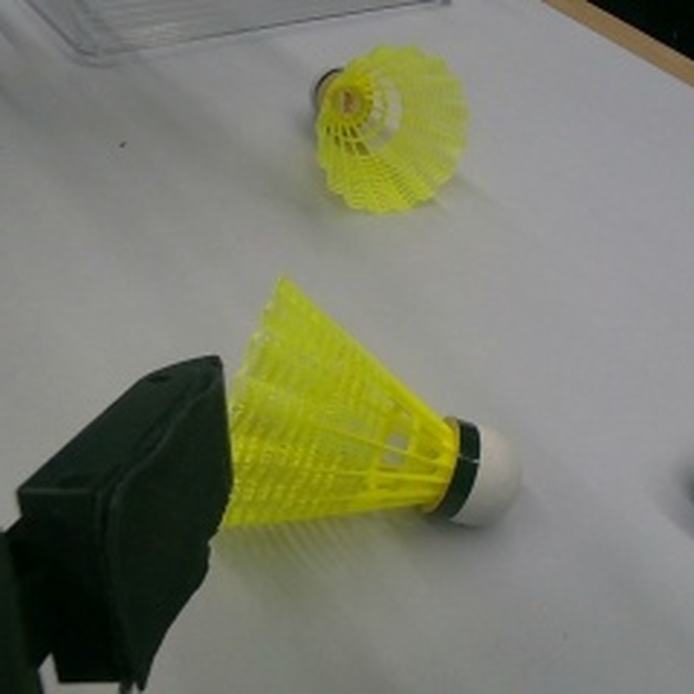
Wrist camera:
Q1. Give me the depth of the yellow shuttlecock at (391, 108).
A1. 10.8 in

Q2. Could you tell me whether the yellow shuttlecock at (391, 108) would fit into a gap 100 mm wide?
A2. yes

